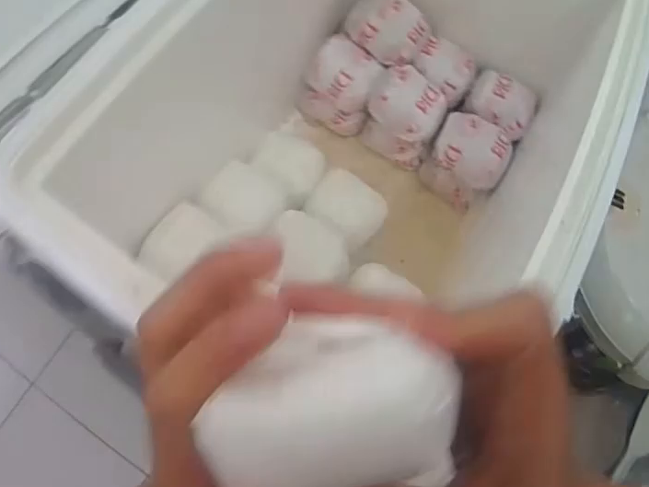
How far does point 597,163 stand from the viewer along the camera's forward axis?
0.323 metres

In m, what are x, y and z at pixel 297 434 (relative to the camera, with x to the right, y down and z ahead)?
(-0.005, 0.046, 0.132)

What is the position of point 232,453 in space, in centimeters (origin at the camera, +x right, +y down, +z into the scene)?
(-2.1, 5.3, 13.4)

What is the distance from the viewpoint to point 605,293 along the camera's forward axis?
44.2 centimetres

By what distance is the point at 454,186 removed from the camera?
0.593 m

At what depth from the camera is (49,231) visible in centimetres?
26.3

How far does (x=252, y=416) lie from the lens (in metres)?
0.133

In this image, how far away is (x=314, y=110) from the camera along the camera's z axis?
62.0 centimetres

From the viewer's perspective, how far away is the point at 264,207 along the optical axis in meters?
0.517

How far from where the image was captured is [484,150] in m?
0.561

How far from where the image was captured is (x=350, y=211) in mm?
566
